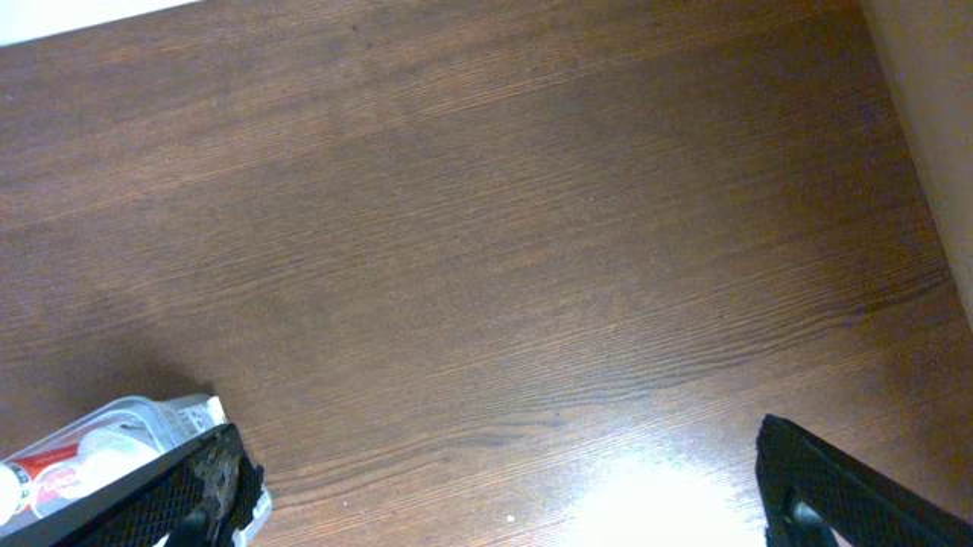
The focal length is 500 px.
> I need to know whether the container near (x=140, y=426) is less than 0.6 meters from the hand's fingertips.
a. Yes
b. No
a. Yes
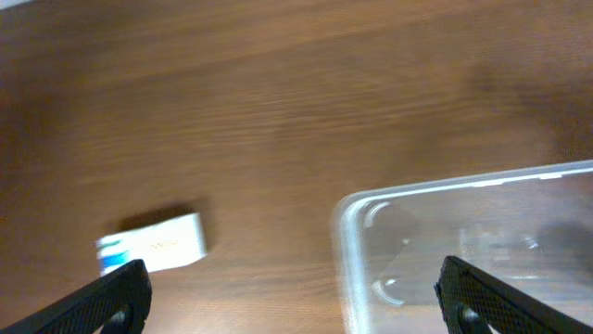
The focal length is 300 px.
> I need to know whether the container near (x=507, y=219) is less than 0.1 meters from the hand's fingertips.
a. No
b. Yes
a. No
